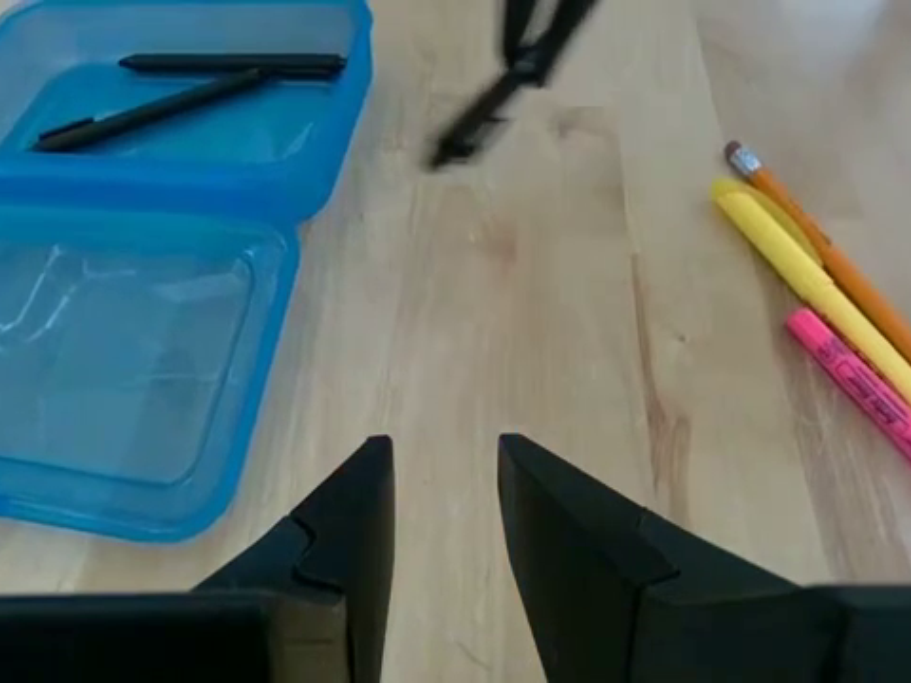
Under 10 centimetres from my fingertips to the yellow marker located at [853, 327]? no
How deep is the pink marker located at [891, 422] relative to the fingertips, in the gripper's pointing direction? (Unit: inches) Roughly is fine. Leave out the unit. 3
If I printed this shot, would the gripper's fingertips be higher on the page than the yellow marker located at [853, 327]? no
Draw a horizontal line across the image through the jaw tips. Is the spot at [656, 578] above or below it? below
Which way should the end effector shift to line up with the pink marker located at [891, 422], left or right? right
